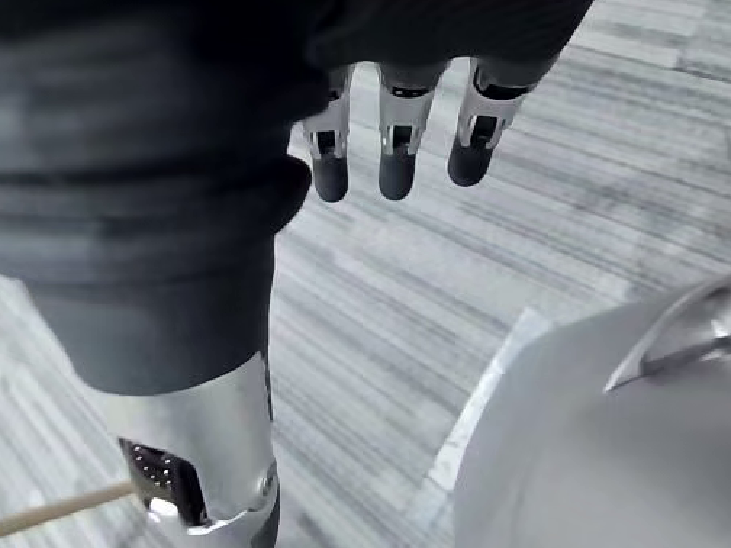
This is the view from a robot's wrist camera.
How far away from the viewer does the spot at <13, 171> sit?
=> 4.3 centimetres
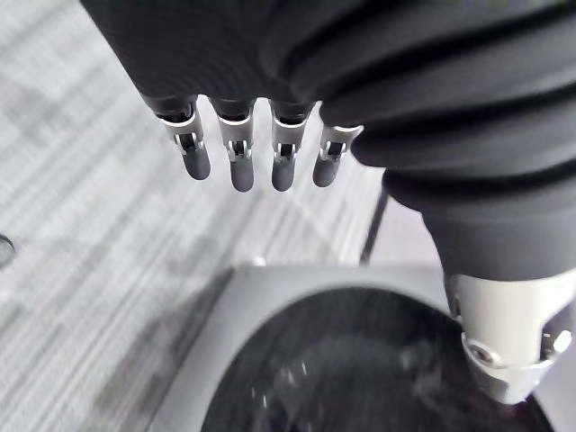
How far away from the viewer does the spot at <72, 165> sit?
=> 50.9 centimetres
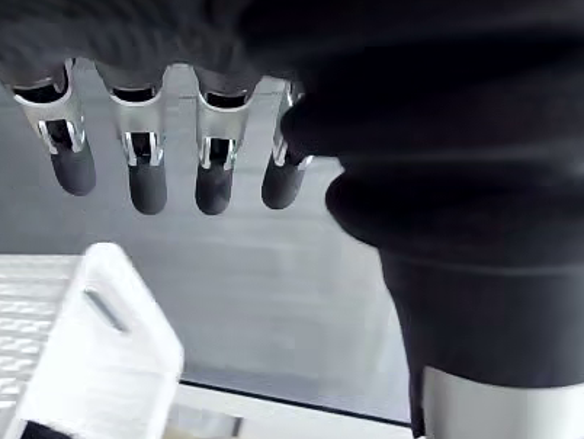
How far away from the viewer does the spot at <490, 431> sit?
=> 8.7 centimetres
